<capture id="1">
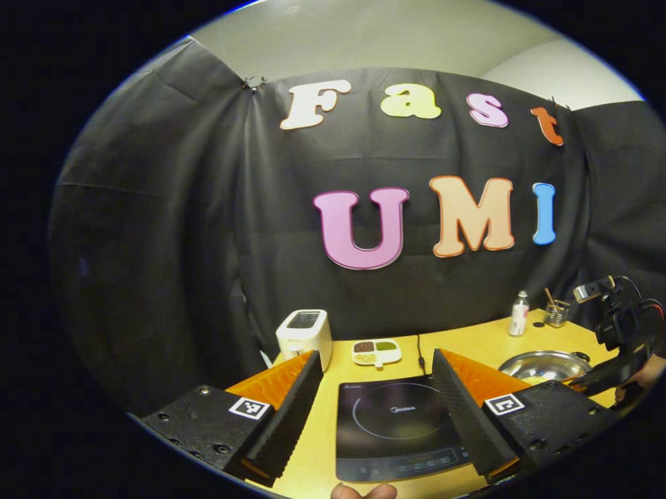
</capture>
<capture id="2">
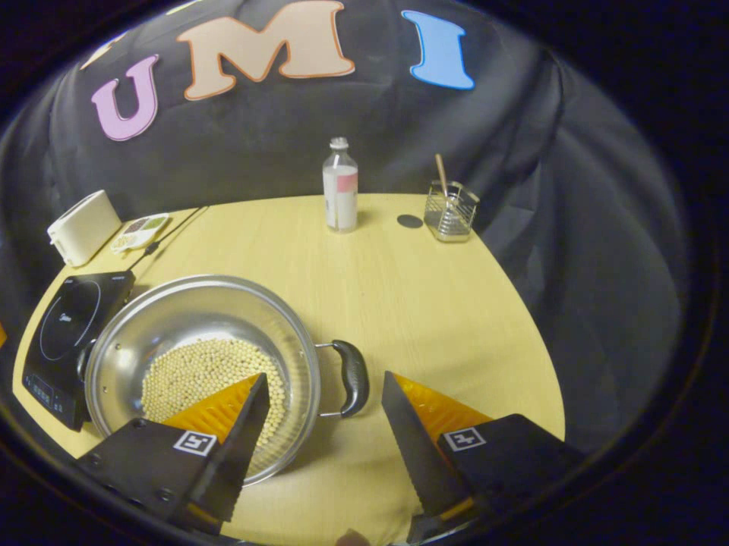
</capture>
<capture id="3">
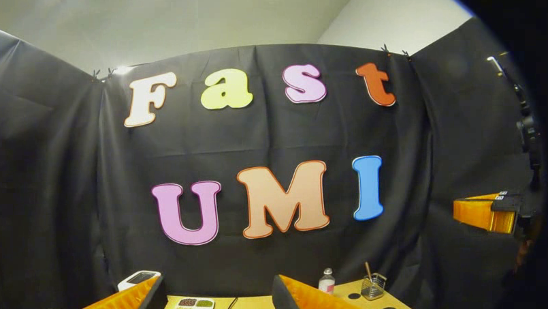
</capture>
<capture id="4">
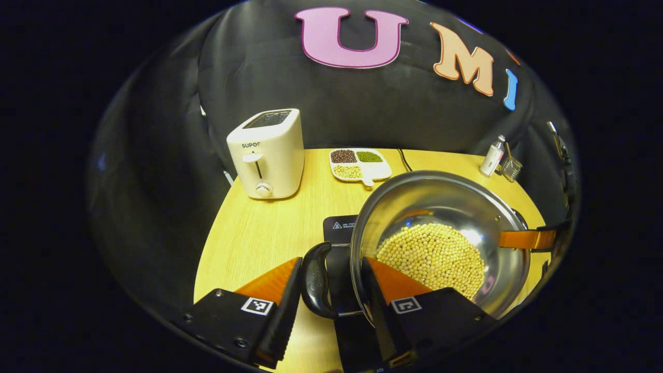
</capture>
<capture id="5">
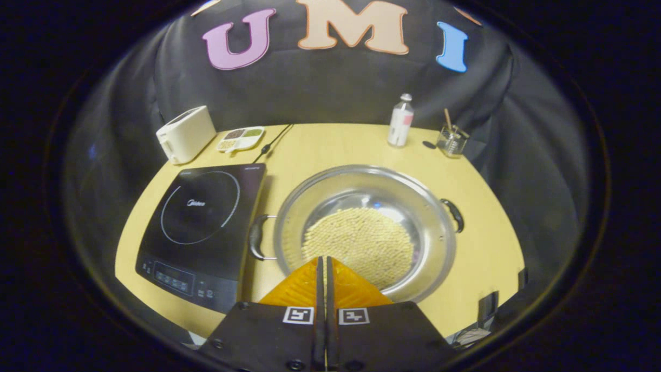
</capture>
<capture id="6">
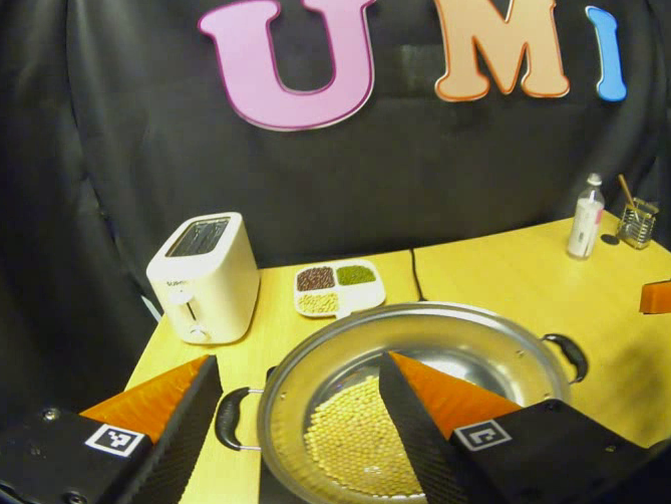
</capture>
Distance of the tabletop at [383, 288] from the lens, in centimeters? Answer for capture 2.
Maybe 36.3 cm.
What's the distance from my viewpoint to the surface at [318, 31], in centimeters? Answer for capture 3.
200.5 cm from the camera.
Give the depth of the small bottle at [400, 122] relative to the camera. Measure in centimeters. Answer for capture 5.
45.1 cm, roughly.
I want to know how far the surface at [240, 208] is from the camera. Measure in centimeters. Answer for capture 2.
The depth is 52.7 cm.
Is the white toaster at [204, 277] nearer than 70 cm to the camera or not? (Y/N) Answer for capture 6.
Y
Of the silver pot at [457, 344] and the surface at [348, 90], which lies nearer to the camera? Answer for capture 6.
Should be the silver pot at [457, 344].
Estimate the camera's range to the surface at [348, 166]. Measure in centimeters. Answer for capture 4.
Approximately 41.8 cm.
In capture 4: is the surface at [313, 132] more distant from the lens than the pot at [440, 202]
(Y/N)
Y
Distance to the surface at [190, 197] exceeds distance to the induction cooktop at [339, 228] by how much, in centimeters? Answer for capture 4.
Estimated 16.8 cm.
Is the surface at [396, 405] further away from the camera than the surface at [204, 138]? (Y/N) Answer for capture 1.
N
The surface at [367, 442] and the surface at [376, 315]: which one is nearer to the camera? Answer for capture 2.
The surface at [367, 442] is closest.
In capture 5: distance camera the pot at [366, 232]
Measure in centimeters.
Depth: 30.0 cm.
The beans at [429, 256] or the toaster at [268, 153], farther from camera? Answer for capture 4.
The toaster is more distant.
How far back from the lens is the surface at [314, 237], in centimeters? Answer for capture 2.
Maybe 44.7 cm.
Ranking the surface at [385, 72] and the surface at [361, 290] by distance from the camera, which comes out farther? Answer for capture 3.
the surface at [385, 72]
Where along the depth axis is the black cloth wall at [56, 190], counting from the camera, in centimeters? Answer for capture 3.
Depth: 53.1 cm.
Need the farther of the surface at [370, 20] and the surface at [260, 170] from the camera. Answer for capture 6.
It's the surface at [260, 170].
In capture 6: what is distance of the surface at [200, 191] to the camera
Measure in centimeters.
It's roughly 58.2 cm from the lens.
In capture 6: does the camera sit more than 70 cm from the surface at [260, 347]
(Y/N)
N
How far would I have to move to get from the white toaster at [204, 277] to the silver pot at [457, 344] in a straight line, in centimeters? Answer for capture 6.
Roughly 33.0 cm in a straight line.
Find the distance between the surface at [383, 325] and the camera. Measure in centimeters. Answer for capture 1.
Somewhere near 76.1 cm.
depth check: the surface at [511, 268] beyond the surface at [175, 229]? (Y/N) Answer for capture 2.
Y
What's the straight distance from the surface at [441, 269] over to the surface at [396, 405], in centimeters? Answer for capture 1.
Just about 52.9 cm.
